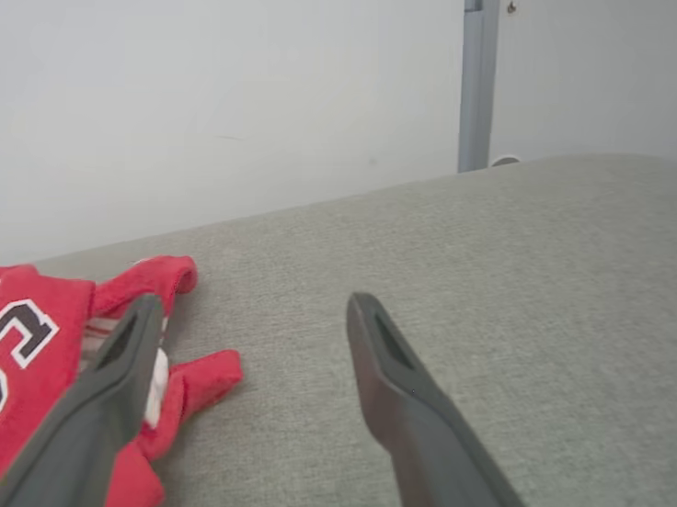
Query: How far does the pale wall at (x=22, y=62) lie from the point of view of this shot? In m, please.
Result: It's about 0.357 metres away.
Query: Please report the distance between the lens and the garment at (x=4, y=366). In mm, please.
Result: Its depth is about 133 millimetres.
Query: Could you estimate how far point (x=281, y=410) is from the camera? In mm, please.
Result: The depth is 197 millimetres.
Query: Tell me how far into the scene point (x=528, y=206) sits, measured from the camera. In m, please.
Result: The depth is 0.317 metres.
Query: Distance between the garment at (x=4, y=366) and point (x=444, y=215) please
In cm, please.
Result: Close to 26.2 centimetres.
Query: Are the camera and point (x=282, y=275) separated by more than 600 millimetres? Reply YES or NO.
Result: NO
